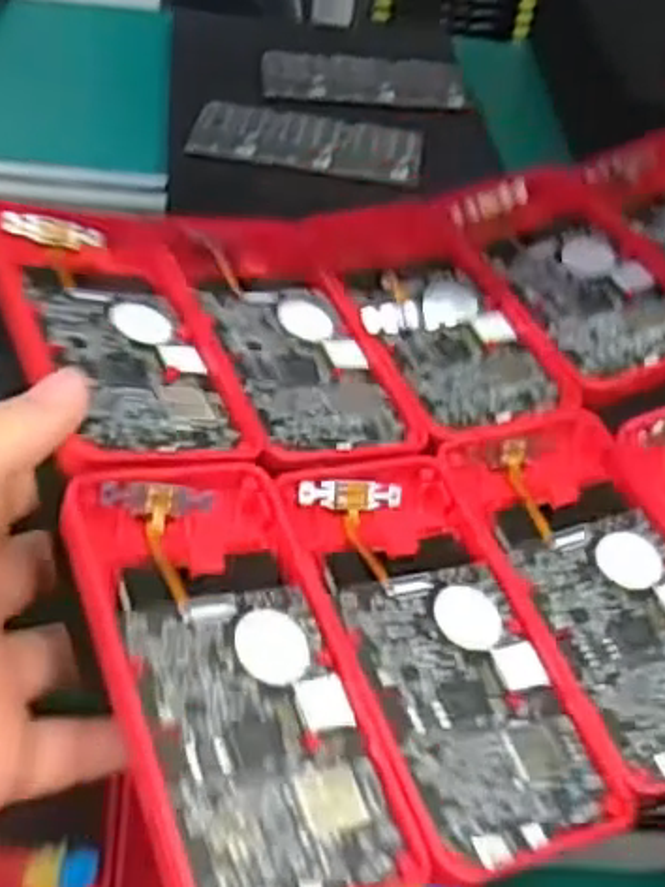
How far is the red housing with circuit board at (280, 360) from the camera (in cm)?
37.4
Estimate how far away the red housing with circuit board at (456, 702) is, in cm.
29.6
